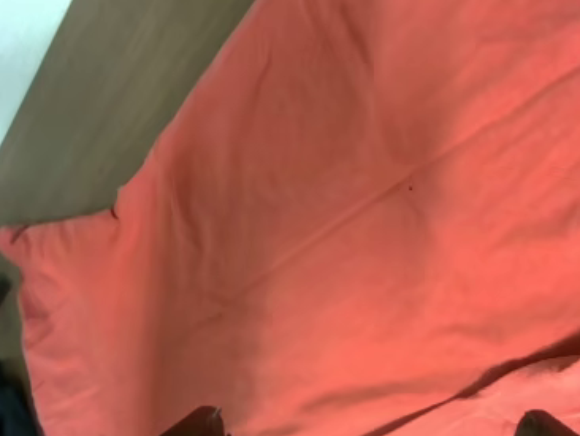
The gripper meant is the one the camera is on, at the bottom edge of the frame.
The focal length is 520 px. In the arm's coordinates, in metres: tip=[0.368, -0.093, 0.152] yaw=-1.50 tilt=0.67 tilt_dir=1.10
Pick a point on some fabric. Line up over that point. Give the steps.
Fabric: pixel (480, 143)
Spot straight below the gripper: (575, 296)
Offset right in the picture ≈ -0.045 m
Offset up in the picture ≈ 0.068 m
Picture right, in the arm's axes = (cos(yaw), sin(yaw)) = (cos(-1.50), sin(-1.50)) = (0.071, -0.997)
Picture up, in the arm's axes = (-sin(yaw), cos(yaw)) = (0.997, 0.071)
Move = offset right · picture right + offset up · picture up = -0.045 · (0.071, -0.997) + 0.068 · (0.997, 0.071) = (0.065, 0.050) m
Target = tip + move = (0.368, -0.093) + (0.065, 0.050) = (0.433, -0.043) m
Length of the move = √(0.065² + 0.050²) = 0.082 m
Lined up to begin with (within 0.02 m)? 0.082 ≥ 0.02, so no
